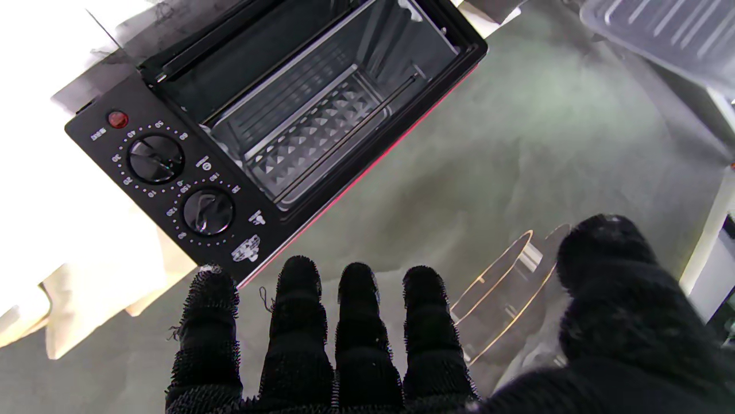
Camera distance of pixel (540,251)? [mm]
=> 791
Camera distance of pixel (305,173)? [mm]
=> 453
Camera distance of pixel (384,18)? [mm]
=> 354
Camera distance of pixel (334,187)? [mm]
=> 268
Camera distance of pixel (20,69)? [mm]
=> 194
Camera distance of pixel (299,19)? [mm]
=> 360
